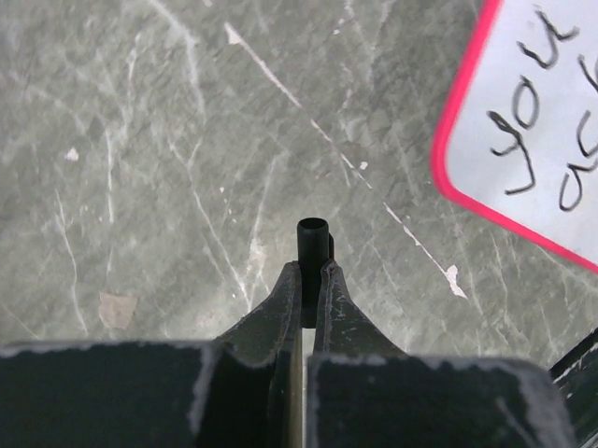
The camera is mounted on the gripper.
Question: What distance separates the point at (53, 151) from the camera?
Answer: 37.7 cm

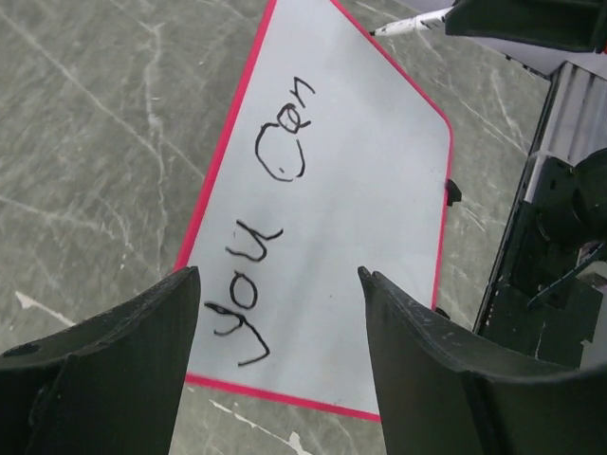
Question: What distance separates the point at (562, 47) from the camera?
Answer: 22.4 cm

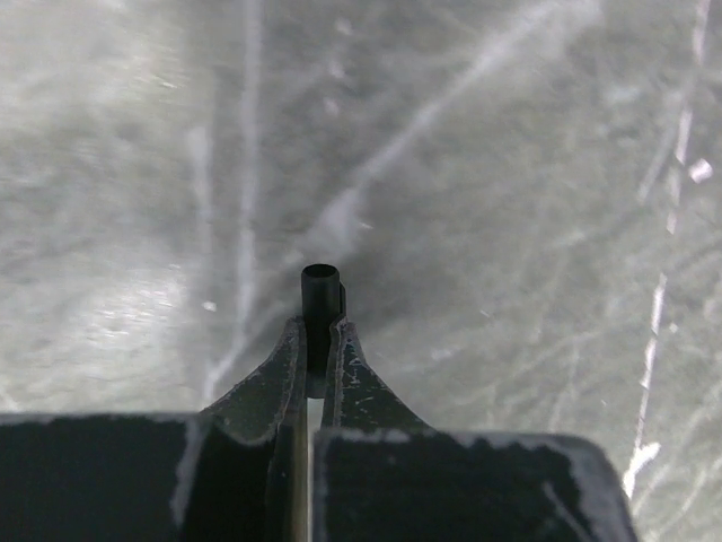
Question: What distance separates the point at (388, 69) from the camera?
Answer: 12.9 cm

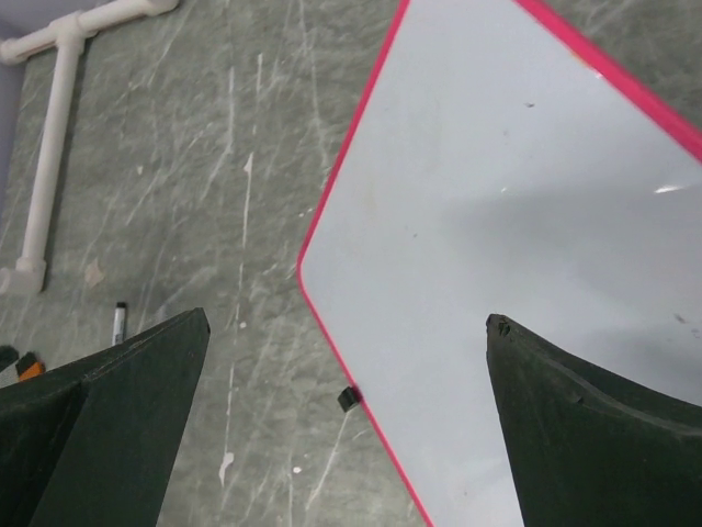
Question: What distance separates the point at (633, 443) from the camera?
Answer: 6.5 cm

